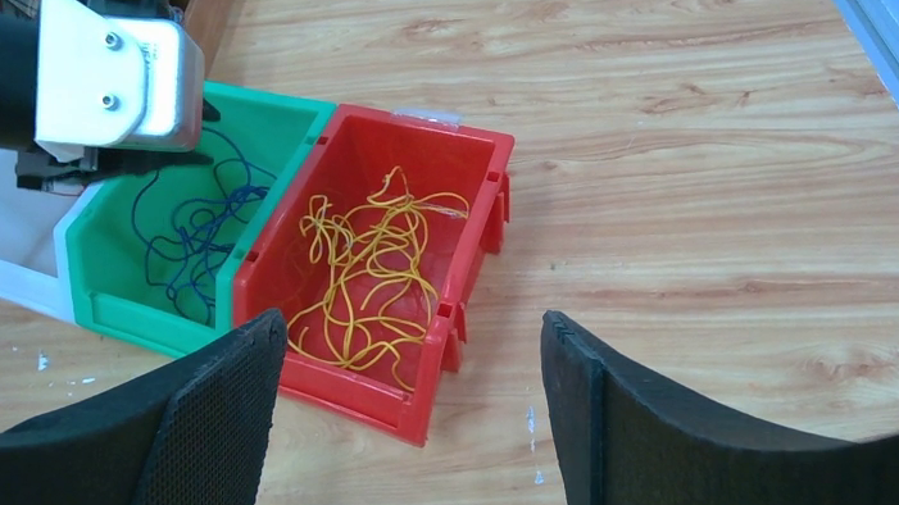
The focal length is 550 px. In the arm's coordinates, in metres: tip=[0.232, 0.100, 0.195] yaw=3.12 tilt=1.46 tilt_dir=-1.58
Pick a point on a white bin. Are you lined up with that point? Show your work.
White bin: pixel (0, 222)
Spot straight below the gripper: (467, 477)
Offset right in the picture ≈ -0.334 m
Offset up in the picture ≈ 0.174 m
Picture right, in the arm's axes = (cos(yaw), sin(yaw)) = (cos(3.12), sin(3.12)) = (-1.000, 0.022)
Picture up, in the arm's axes = (-sin(yaw), cos(yaw)) = (-0.022, -1.000)
Move = offset right · picture right + offset up · picture up = -0.334 · (-1.000, 0.022) + 0.174 · (-0.022, -1.000) = (0.330, -0.181) m
Goal = tip + move = (0.232, 0.100) + (0.330, -0.181) = (0.562, -0.081) m
Distance to move = √(0.330² + (-0.181)²) = 0.376 m
Lined up (within 0.02 m)? 0.376 ≥ 0.02, so no
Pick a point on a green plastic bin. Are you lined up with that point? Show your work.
Green plastic bin: pixel (272, 123)
Spot straight below the gripper: (467, 477)
Offset right in the picture ≈ -0.126 m
Offset up in the picture ≈ 0.224 m
Picture right, in the arm's axes = (cos(yaw), sin(yaw)) = (cos(3.12), sin(3.12)) = (-1.000, 0.022)
Picture up, in the arm's axes = (-sin(yaw), cos(yaw)) = (-0.022, -1.000)
Move = offset right · picture right + offset up · picture up = -0.126 · (-1.000, 0.022) + 0.224 · (-0.022, -1.000) = (0.121, -0.227) m
Goal = tip + move = (0.232, 0.100) + (0.121, -0.227) = (0.353, -0.127) m
Distance to move = √(0.121² + (-0.227)²) = 0.257 m
Lined up (within 0.02 m)? 0.257 ≥ 0.02, so no
